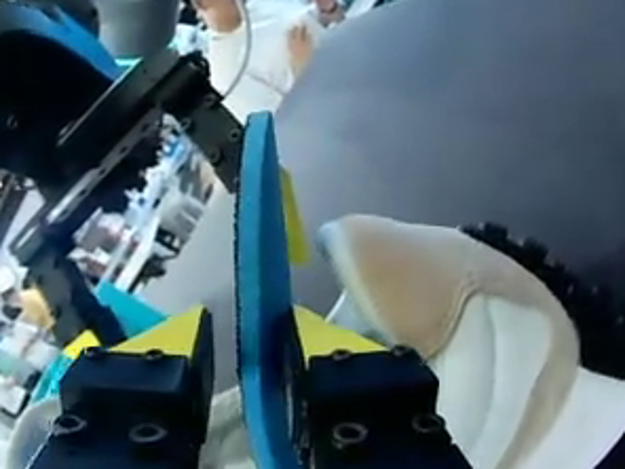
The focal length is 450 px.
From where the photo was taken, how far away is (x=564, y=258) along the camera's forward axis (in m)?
0.18

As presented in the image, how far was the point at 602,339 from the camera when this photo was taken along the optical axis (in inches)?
5.83

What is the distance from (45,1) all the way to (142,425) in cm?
23.4

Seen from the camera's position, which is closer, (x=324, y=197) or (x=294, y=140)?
(x=324, y=197)

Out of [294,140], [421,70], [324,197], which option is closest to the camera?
[421,70]

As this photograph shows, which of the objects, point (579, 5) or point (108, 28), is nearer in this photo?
point (579, 5)

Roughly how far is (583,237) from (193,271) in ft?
2.35

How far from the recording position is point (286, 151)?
0.70 meters

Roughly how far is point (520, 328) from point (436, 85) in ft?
1.04

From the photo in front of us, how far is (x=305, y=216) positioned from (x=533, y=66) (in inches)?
11.64

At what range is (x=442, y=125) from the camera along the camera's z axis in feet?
1.11

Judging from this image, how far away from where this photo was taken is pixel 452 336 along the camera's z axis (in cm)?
10.6

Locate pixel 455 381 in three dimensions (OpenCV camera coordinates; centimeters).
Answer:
(3.7, 3.9, 10.8)

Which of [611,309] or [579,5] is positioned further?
[579,5]

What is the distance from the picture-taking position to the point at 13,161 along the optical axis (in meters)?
0.17

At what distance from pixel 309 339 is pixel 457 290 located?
0.04 m

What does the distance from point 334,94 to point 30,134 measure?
1.737 ft

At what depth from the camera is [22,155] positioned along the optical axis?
0.553 feet

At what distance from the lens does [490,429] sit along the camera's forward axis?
110 millimetres

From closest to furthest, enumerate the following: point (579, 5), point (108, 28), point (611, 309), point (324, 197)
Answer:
point (611, 309)
point (579, 5)
point (108, 28)
point (324, 197)

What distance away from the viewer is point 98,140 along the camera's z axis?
0.18m

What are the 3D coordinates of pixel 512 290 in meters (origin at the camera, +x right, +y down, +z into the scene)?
(0.054, 0.017, 0.112)

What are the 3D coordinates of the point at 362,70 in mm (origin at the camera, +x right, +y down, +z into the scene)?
(73, -223, 588)
